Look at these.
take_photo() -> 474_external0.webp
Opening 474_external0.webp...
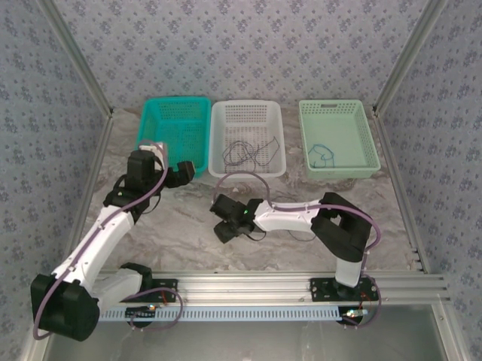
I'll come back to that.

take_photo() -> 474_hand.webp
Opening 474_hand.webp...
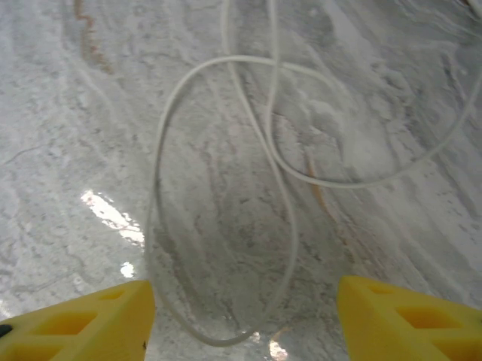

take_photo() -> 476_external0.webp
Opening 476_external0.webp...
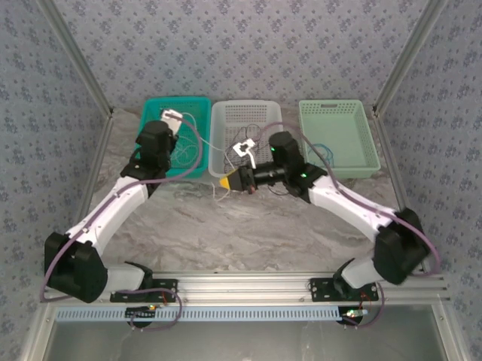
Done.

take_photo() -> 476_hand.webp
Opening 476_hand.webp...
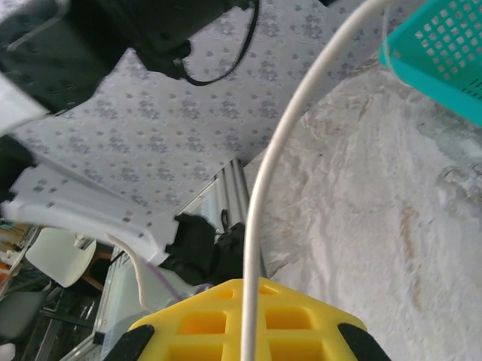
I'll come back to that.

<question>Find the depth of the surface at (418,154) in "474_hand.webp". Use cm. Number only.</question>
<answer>9.8</answer>
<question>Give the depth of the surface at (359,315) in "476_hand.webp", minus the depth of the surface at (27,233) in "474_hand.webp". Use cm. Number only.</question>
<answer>21.2</answer>
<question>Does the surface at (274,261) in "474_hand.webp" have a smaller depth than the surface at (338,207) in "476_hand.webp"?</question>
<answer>Yes</answer>
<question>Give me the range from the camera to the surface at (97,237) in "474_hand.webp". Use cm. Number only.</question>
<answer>10.7</answer>
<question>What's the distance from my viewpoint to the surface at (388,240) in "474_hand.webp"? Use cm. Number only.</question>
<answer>10.0</answer>
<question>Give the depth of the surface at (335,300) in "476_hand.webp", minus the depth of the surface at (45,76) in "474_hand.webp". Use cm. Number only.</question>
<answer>24.4</answer>
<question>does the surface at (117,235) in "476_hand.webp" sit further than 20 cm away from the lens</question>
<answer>Yes</answer>
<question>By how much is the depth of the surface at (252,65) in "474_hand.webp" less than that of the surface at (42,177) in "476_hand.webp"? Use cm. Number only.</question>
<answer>24.7</answer>
